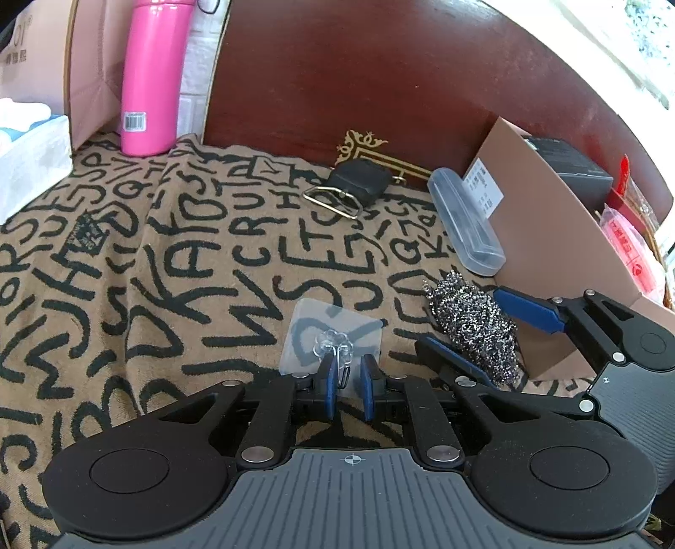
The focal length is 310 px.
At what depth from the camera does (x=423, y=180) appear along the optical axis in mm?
373

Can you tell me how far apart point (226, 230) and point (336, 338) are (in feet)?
0.352

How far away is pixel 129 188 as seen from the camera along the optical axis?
200 millimetres

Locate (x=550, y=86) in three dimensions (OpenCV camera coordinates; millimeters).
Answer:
(248, -247, 272)

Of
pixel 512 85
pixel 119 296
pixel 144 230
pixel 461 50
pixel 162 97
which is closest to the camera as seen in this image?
pixel 119 296

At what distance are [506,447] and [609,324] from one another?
14.3cm

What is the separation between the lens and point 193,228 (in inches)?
7.72

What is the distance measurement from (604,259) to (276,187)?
0.268m

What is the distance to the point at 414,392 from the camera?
89 mm

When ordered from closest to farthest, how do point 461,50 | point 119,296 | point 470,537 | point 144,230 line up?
point 470,537 → point 119,296 → point 144,230 → point 461,50

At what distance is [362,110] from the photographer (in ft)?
0.998

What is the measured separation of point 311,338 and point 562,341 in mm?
185

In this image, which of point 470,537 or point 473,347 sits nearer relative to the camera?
point 470,537

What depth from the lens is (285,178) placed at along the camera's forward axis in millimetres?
274

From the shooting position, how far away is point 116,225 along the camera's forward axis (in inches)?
6.74

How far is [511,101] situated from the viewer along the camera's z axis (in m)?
0.293

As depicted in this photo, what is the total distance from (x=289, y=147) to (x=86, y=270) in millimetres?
255

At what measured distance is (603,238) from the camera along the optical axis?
0.556ft

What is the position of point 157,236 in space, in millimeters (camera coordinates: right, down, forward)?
(-121, -31, 171)

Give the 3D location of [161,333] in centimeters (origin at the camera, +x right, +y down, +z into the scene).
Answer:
(-10.0, 2.5, 14.4)

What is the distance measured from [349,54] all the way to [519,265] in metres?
0.265

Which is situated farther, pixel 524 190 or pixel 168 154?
pixel 524 190

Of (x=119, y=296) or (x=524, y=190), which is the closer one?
(x=119, y=296)
